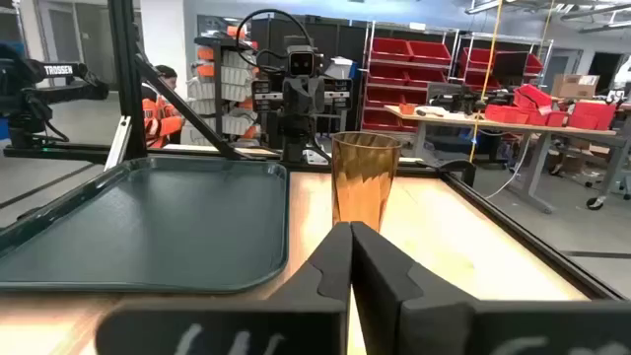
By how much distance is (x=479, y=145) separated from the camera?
3617mm

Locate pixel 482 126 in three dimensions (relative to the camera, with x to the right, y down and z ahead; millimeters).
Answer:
(1262, -395, 2402)

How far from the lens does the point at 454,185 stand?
0.716 metres

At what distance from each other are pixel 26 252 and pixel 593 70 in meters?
6.035

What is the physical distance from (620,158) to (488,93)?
4.020ft

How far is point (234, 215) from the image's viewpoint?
516 millimetres

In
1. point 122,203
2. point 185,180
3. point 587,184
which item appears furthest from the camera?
point 587,184

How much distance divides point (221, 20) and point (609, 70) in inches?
219.51

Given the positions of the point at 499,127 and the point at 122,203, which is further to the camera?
the point at 499,127

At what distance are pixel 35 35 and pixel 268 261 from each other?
5.220 meters

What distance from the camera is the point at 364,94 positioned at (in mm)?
4036

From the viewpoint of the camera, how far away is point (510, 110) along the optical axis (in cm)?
246.5

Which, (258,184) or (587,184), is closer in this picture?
(258,184)

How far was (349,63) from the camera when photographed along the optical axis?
383.2cm

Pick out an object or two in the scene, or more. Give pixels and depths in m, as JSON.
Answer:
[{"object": "cup", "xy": [365, 182], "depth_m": 0.385}, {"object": "bare tray", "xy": [149, 222], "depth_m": 0.476}]

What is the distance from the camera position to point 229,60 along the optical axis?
7.926 ft

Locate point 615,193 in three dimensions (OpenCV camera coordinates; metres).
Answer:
(2.949, 0.147, 3.103)

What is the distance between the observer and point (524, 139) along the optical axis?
3.097 metres
